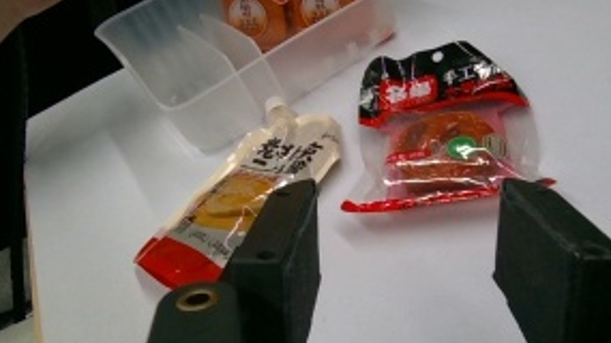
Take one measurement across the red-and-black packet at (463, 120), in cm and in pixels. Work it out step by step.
Actual span ≈ 11.6 cm
Edge pixels: (361, 136), (530, 110)
Span in the image = sqrt((530 - 361)^2 + (136 - 110)^2) = 171 px
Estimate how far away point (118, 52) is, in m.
0.413
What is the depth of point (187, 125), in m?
0.353
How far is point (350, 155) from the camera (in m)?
0.323
